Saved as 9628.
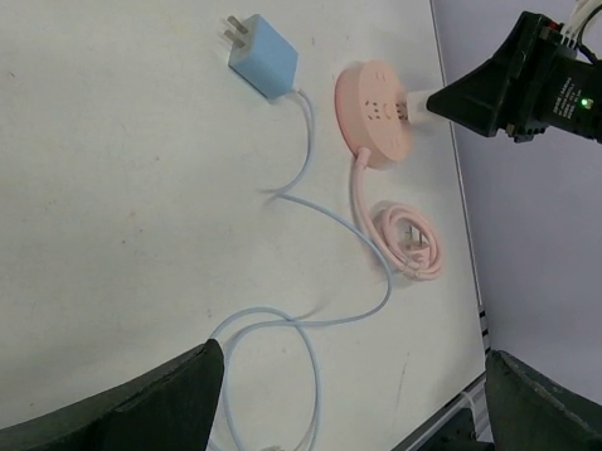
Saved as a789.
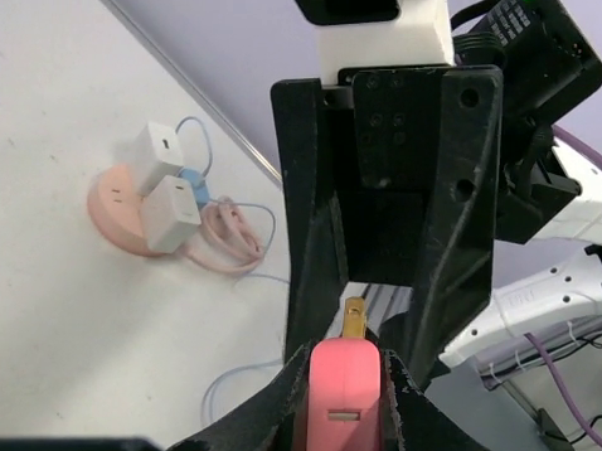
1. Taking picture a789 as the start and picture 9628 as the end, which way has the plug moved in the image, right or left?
right
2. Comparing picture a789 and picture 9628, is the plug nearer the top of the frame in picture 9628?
yes
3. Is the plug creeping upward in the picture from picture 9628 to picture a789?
no
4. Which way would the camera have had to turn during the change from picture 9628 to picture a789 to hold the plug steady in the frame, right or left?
left
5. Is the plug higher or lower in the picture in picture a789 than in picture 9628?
lower
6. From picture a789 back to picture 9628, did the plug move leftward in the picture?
no
